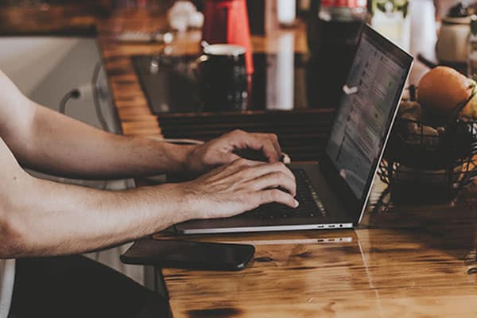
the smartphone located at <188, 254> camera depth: 120 centimeters
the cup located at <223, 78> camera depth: 185 centimeters
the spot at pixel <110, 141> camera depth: 154 centimeters
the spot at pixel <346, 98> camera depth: 143 centimeters
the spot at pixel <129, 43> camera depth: 238 centimeters
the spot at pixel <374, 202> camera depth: 136 centimeters
